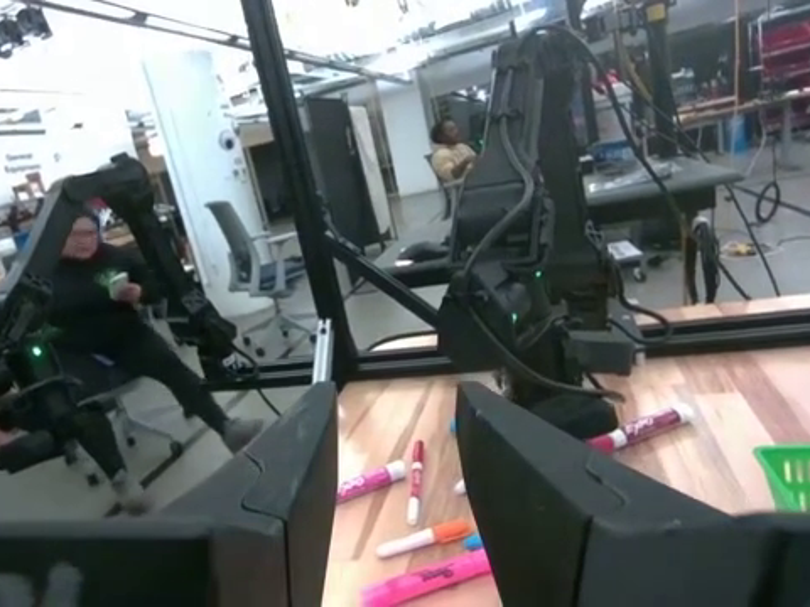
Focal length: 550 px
Q1. Does the end effector have to travel left to line up with the pink marker at [446, 574]? Return a boolean.
A1. false

Q2. Distance of the pink marker at [446, 574] from the lens? Answer in a sentence.
A2. I'd estimate 0.423 metres.

Q3. For pointing straight at the pink marker at [446, 574], is the needed shift up or down in the camera frame? Tell me briefly.
A3. Direction: down.

